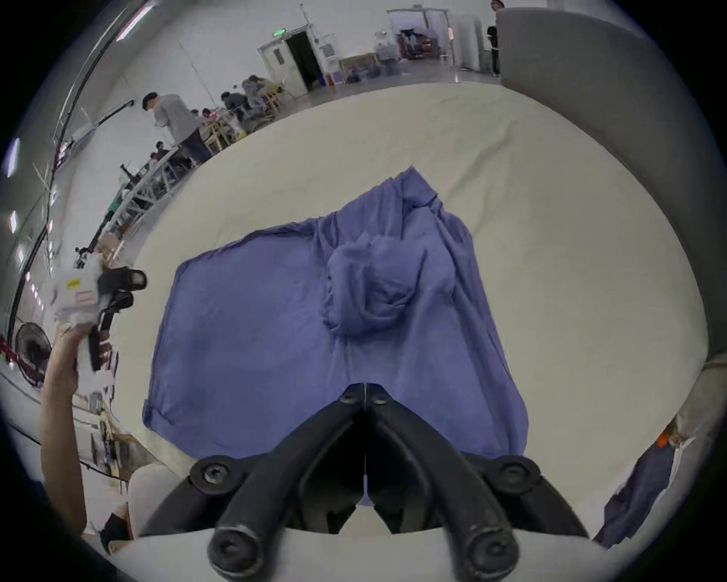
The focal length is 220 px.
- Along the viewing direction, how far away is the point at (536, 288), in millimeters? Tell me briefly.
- In camera coordinates, the point at (536, 288) has a depth of 195 mm.
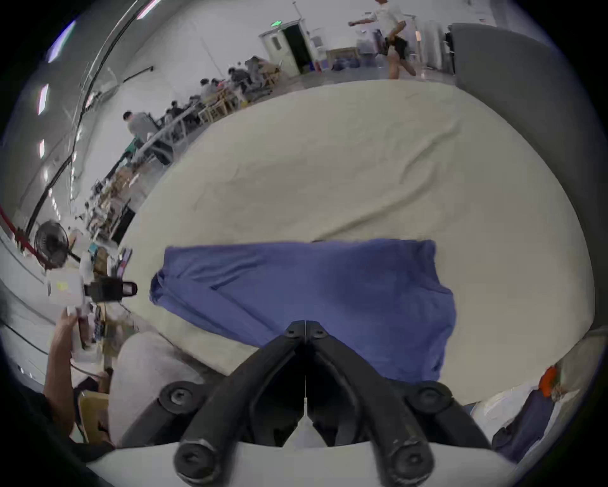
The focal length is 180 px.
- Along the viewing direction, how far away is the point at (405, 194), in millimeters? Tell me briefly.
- In camera coordinates, the point at (405, 194) has a depth of 298 mm.
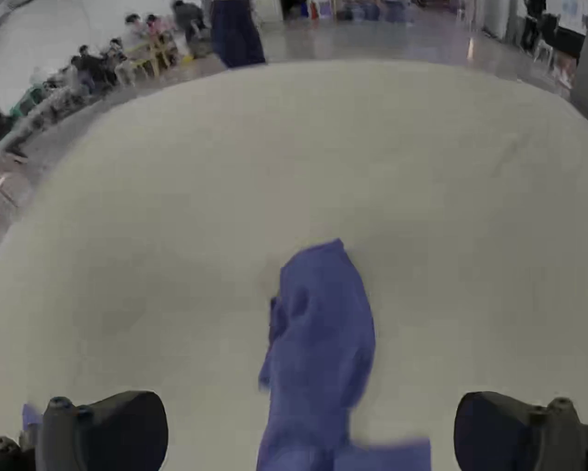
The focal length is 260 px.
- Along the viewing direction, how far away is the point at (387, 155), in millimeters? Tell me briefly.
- In camera coordinates, the point at (387, 155) has a depth of 355 mm.
